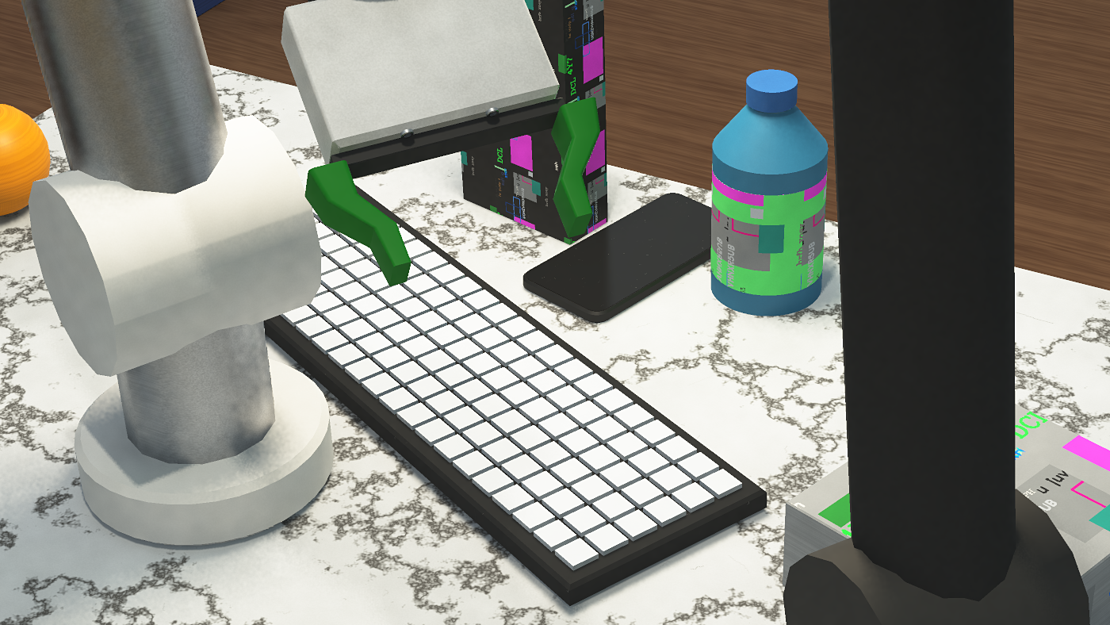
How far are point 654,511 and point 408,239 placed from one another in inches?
12.52

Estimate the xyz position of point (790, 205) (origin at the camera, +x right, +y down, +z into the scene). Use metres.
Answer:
(0.139, -0.063, 1.235)

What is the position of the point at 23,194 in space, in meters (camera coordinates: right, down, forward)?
(-0.351, -0.078, 1.382)

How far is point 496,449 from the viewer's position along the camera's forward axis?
114.3 centimetres

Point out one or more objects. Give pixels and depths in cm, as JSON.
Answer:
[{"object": "phone", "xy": [626, 258], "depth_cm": 132.1}]

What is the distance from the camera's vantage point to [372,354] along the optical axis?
4.024 feet

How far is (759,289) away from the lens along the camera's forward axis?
49.86 inches

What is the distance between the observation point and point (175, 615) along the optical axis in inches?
41.82

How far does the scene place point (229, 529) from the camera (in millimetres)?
1101

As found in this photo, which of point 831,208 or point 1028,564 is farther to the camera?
point 831,208

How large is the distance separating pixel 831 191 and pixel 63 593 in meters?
1.934

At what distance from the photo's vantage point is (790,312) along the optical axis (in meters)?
1.277

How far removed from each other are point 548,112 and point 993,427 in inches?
8.07

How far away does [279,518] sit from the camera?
1115 mm

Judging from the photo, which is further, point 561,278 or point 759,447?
point 561,278

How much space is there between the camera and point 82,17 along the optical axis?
3.309 feet

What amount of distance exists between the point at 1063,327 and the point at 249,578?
510mm

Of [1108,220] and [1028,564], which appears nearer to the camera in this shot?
[1028,564]
